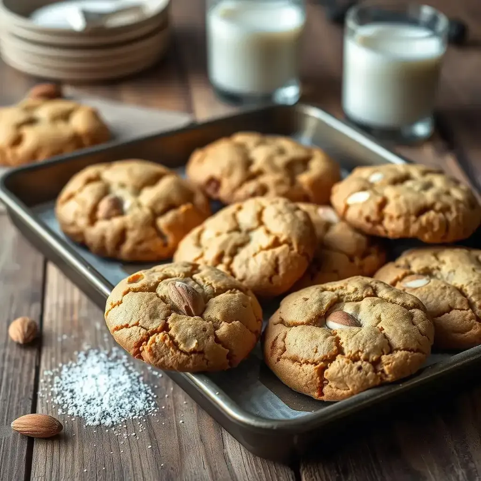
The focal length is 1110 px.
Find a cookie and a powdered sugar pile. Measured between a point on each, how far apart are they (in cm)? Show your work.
Cookie: pixel (347, 337), depth ≈ 47.6 cm
Powdered sugar pile: pixel (100, 388), depth ≈ 52.1 cm
Offset across the image ≈ 11.5 cm
Depth offset = 52.1 - 47.6 = 4.5 cm
Distance = sqrt(offset across the image^2 + depth offset^2) = sqrt(11.5^2 + 4.5^2) = 12.3 cm
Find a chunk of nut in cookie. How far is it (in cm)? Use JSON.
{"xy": [186, 298], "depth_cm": 48.9}
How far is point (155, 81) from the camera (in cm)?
83.8
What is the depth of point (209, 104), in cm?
81.0
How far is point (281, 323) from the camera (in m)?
0.500
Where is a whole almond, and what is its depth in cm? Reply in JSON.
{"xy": [37, 425], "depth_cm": 49.2}
